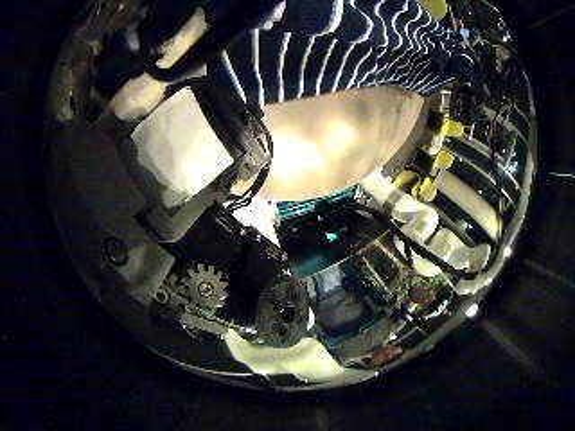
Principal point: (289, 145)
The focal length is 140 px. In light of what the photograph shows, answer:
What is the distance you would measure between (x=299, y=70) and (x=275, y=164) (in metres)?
0.17

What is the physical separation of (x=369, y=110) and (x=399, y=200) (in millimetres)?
328

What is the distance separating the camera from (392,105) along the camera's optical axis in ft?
1.01

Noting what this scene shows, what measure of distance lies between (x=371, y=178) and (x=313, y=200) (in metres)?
0.24

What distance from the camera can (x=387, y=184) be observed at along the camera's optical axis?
42.1 cm

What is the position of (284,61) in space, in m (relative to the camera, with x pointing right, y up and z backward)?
(-0.007, 0.122, -0.180)

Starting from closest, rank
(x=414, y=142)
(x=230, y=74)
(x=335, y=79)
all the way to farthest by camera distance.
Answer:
(x=230, y=74) → (x=335, y=79) → (x=414, y=142)

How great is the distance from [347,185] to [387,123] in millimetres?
210

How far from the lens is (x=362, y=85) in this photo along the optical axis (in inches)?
9.71

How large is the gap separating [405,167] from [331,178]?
290.1 cm

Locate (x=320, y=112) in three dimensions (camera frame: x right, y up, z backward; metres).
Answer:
(0.057, 0.060, -0.241)

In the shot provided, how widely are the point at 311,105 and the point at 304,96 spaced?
2.2 centimetres

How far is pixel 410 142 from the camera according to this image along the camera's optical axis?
1.88 metres

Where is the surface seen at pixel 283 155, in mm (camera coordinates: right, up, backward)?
(-12, -18, -250)

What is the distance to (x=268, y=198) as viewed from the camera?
279 mm

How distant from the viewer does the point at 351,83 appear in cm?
23.4

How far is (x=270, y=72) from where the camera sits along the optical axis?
0.592 ft

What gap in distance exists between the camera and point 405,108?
13.22 inches

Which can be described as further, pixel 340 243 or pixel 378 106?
pixel 340 243

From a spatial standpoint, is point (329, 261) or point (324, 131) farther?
point (329, 261)

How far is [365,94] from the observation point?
260mm

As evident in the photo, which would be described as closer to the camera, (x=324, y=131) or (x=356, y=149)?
(x=324, y=131)

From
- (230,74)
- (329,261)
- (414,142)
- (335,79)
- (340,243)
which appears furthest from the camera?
(414,142)
